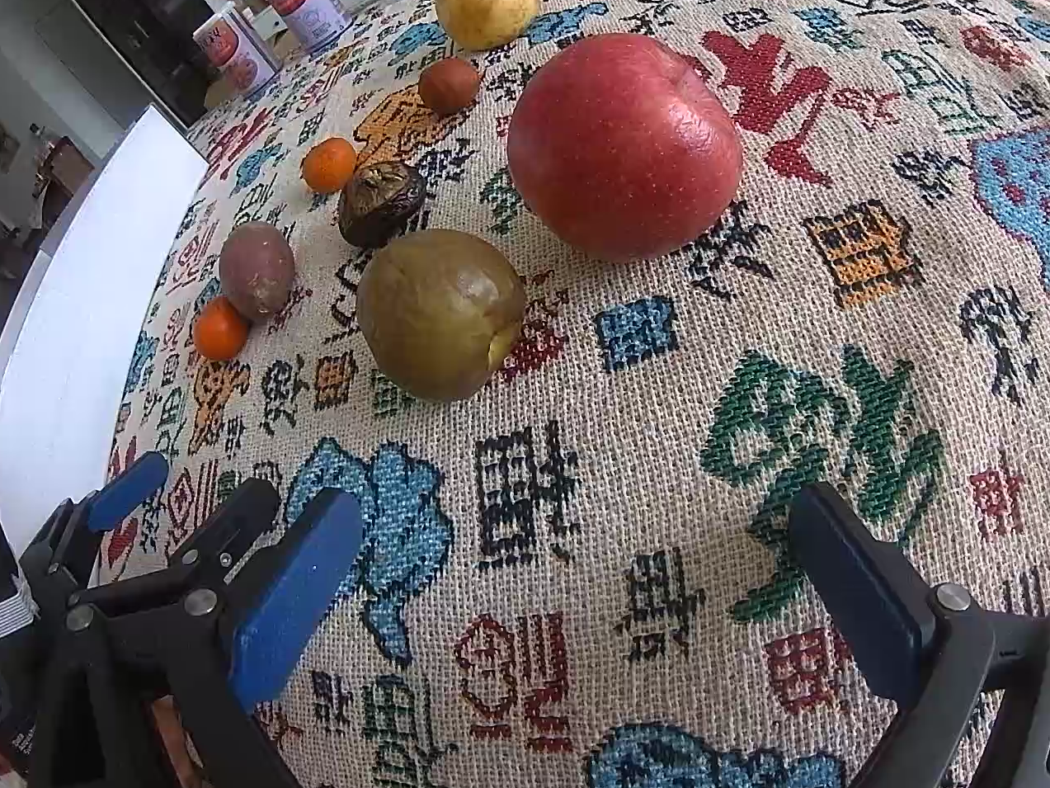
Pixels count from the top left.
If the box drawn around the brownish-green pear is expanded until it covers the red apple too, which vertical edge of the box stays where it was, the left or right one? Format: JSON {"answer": "left"}
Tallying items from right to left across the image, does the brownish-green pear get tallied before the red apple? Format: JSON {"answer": "no"}
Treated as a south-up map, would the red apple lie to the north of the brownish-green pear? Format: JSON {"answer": "no"}
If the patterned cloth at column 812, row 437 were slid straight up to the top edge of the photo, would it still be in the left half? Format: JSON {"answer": "no"}
